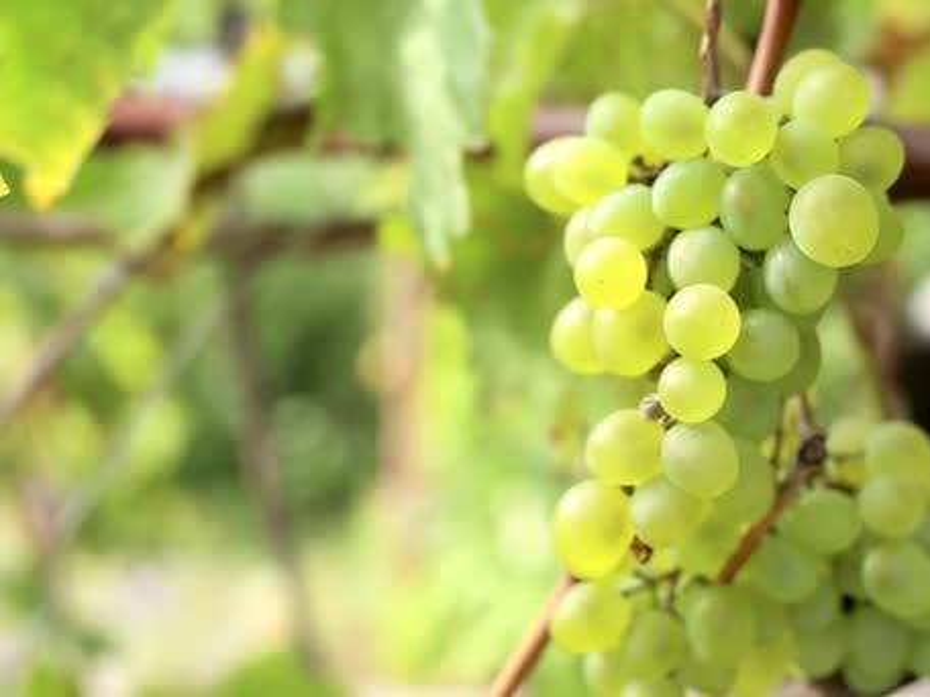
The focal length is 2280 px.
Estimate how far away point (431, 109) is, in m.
0.439
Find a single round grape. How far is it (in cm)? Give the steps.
Location: (592, 528)
Opposite edges: (588, 577), (596, 481)
Size in the image = √((596 - 588)² + (577 - 481)²) = 96 px
Real size ≈ 1.6 cm
Distance = focal length × real size / size in the image = 2280 × 1.6 / 96 = 38.0 cm
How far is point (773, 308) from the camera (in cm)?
36.1
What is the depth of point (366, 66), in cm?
47.1
